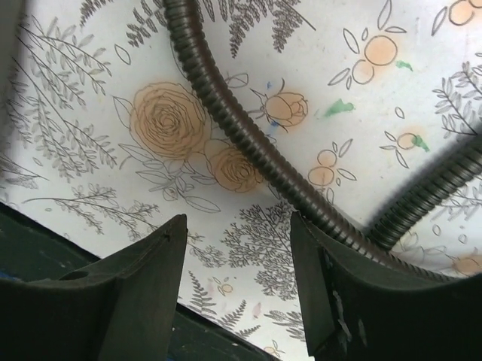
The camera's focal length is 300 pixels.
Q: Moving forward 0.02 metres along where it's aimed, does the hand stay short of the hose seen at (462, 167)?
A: Nope.
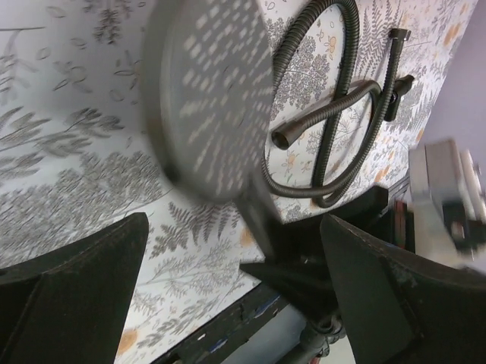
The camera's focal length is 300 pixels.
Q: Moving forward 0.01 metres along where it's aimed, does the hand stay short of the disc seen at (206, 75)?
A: Yep.
